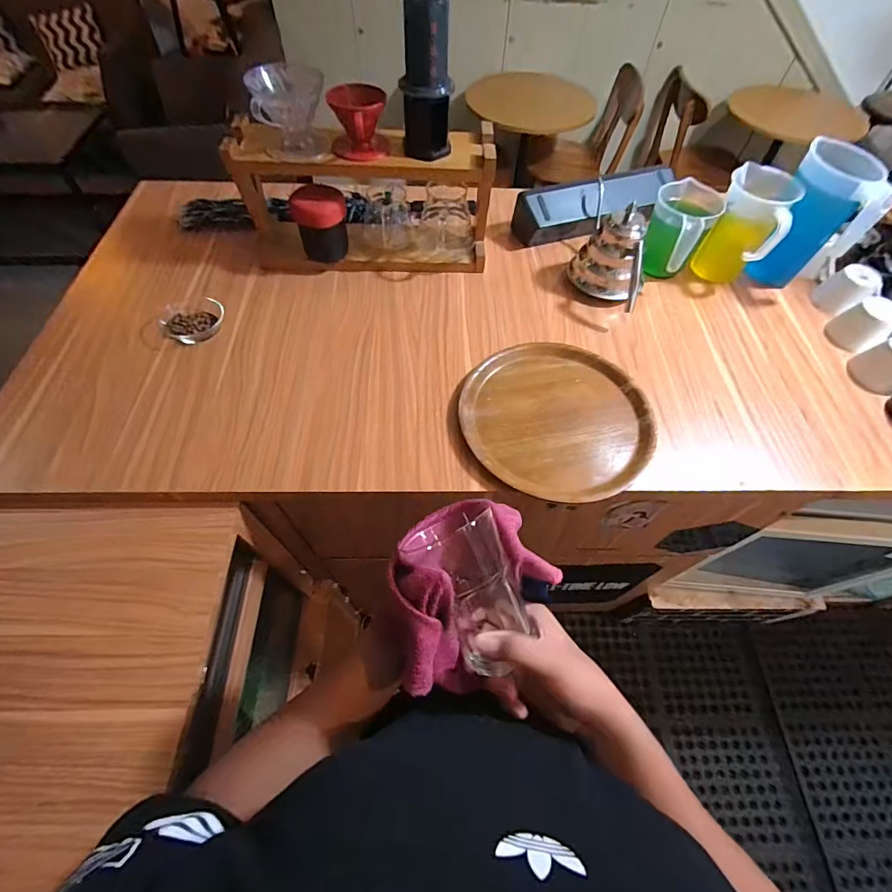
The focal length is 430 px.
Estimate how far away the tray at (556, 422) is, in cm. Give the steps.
Endpoints: (457, 420), (654, 420)
Real size ≈ 30.8 cm
Size in pixels = 654 - 457 = 197 px
Depth = focal length × real size / size in pixels = 430 × 30.8 / 197 = 67.2 cm
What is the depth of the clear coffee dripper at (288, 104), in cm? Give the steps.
Endpoints: (291, 64), (291, 155)
Real size ≈ 14.1 cm
Size in pixels = 155 - 64 = 91 px
Depth = focal length × real size / size in pixels = 430 × 14.1 / 91 = 66.6 cm
